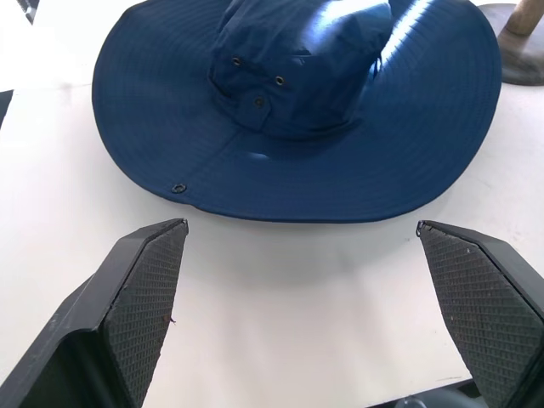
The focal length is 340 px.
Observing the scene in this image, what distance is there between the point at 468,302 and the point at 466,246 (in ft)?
0.043

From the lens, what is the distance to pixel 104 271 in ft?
0.224

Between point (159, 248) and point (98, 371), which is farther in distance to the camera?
point (159, 248)

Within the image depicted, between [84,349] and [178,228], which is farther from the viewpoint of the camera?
[178,228]

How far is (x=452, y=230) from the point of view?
0.288 feet

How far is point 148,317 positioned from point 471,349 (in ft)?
0.242

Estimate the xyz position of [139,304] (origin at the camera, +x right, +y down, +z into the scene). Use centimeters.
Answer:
(-2.7, 2.1, 6.8)

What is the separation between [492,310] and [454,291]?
15mm

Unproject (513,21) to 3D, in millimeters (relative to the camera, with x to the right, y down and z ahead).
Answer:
(255, -194, 350)

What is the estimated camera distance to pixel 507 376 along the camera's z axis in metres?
0.065

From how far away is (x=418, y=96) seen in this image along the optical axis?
239mm

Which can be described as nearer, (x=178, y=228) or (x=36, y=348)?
(x=36, y=348)

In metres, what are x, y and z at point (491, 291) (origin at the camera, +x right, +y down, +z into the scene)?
(0.046, 0.018, 0.070)

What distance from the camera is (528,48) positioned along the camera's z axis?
347mm

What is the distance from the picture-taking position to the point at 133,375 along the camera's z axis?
2.58 inches

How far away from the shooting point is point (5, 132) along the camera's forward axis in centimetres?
31.5

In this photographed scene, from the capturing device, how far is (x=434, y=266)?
9.6 centimetres

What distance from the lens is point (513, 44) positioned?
0.349 m

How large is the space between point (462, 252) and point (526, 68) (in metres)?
0.363
